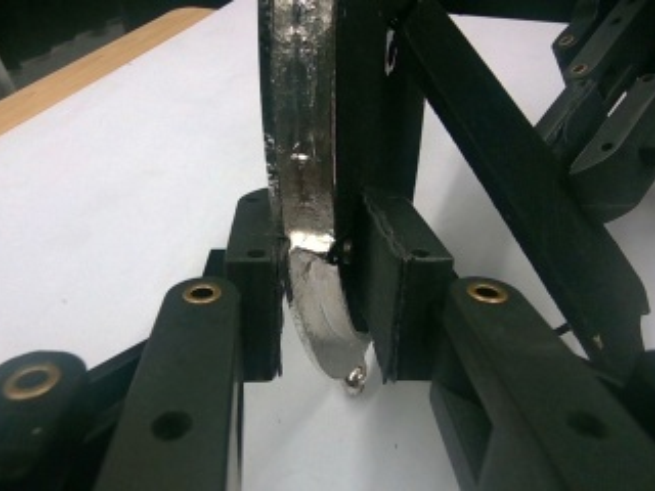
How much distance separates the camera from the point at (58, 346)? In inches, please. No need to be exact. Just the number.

7

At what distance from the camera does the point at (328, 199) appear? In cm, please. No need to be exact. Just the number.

9

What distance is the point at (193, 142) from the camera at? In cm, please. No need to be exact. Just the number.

30

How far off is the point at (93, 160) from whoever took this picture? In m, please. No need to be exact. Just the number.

0.29

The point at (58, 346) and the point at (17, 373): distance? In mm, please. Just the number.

149

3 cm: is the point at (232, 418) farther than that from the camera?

yes

